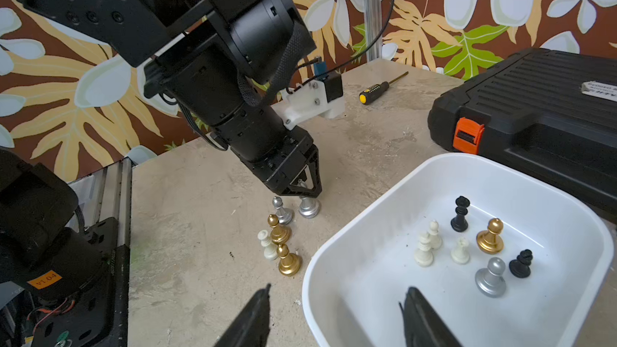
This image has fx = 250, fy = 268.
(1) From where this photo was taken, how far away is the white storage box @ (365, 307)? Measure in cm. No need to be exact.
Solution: 25
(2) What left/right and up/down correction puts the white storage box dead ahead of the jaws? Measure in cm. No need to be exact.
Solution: 3 right, then 14 down
